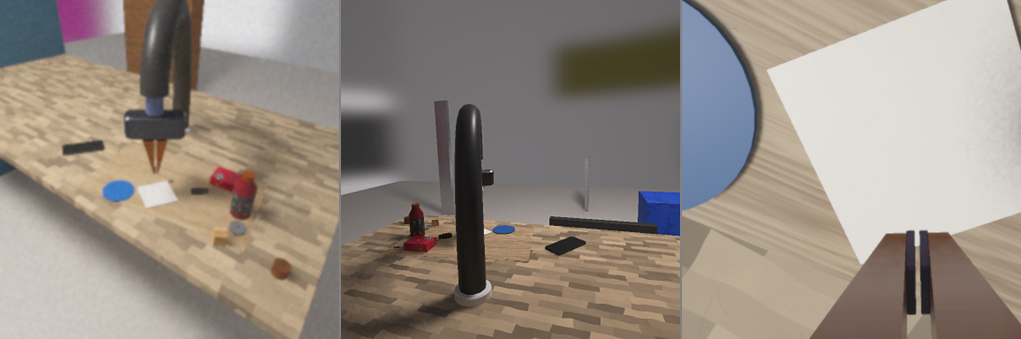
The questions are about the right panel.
Out of pixel x=1014, y=295 and the tile seen at x=922, y=121, closest to the camera is the tile seen at x=922, y=121.
Out of pixel x=804, y=207 and pixel x=700, y=35, closest to the camera is pixel x=700, y=35.
The z-distance from the camera to pixel x=997, y=61 is 158 millimeters.
The real-world distance between pixel x=943, y=180 and the tile seen at x=922, y=121 is approximately 27 millimeters.
The camera sees pixel x=863, y=145 at a depth of 177 millimeters.
